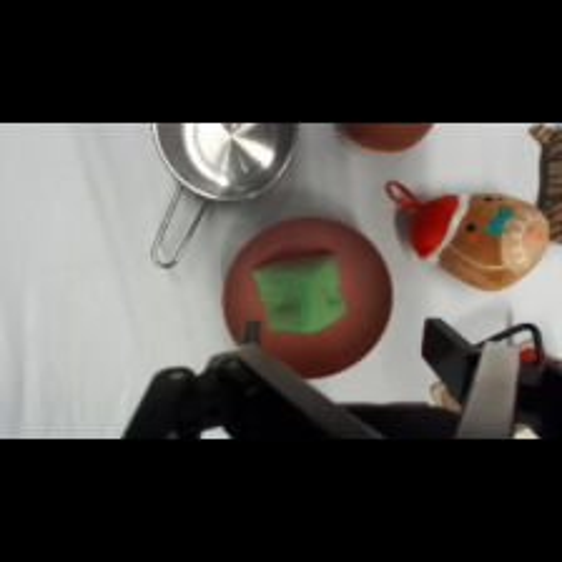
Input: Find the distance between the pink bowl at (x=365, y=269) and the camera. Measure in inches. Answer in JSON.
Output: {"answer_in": 13.1}
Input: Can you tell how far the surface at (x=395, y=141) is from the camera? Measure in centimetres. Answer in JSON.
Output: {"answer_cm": 28.8}
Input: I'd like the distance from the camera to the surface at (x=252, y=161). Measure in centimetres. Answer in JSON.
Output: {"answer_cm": 32.7}
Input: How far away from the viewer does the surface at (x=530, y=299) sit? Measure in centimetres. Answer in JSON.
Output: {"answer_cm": 38.6}
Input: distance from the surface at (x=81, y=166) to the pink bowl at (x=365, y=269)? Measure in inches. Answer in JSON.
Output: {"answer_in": 12.7}
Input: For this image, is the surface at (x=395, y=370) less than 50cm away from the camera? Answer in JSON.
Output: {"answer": true}
